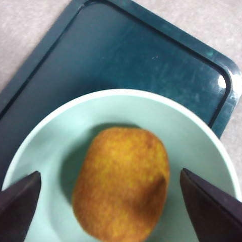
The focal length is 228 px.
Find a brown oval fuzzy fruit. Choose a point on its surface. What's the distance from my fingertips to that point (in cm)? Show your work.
Where the fingertips would meet: pixel (113, 176), depth ≈ 12.3 cm
Brown oval fuzzy fruit: pixel (121, 183), depth ≈ 12.4 cm
Ahead = object depth - fingertip depth = 12.4 - 12.3 = 0.1 cm
Right of the fingertips ≈ 0.4 cm
Down from the fingertips ≈ 0.4 cm
Distance = sqrt(ahead^2 + right^2 + down^2) = sqrt(0.1^2 + 0.4^2 + 0.4^2) = 0.6 cm
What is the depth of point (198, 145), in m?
0.134
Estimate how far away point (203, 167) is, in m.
0.137
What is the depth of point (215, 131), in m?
0.184
